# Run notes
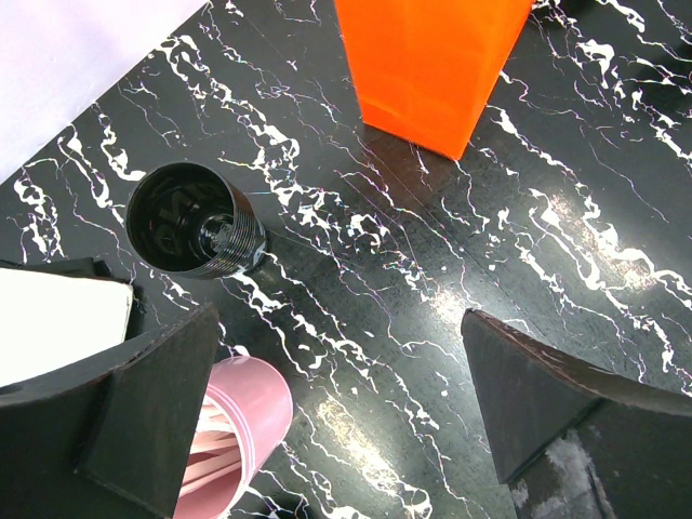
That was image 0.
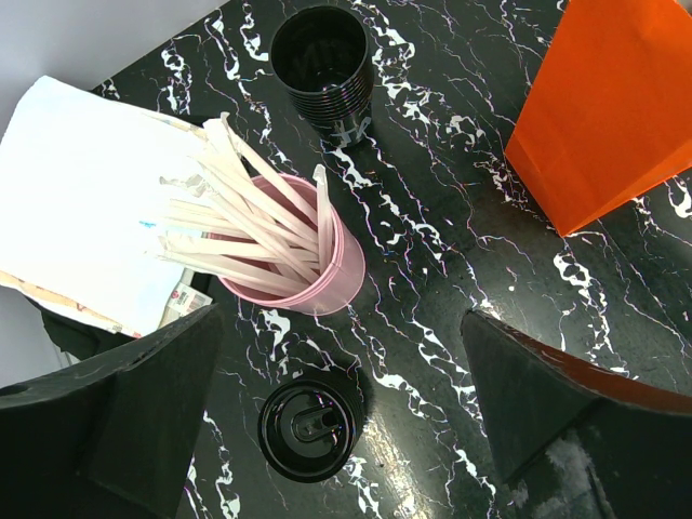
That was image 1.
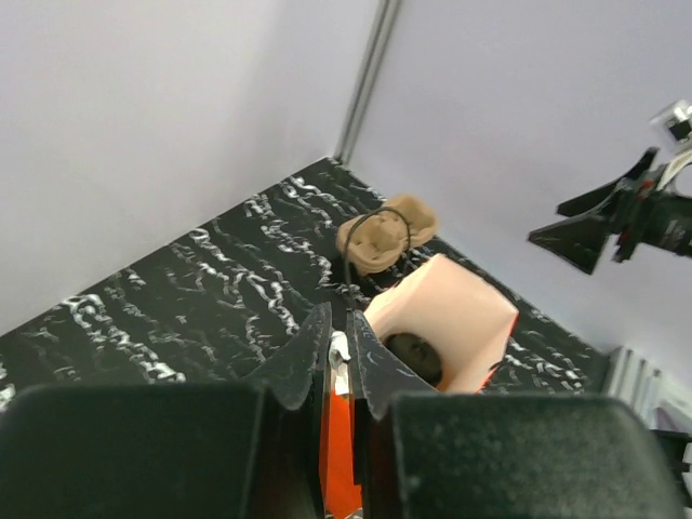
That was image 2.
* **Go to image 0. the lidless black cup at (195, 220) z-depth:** 39.9 centimetres
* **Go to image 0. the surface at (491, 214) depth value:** 44.0 centimetres
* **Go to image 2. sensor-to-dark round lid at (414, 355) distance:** 53.9 centimetres
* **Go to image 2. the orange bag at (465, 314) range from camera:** 50.4 centimetres
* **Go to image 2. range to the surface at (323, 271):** 76.8 centimetres
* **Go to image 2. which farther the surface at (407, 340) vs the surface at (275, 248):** The surface at (275, 248)
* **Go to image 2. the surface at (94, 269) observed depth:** 61.9 centimetres
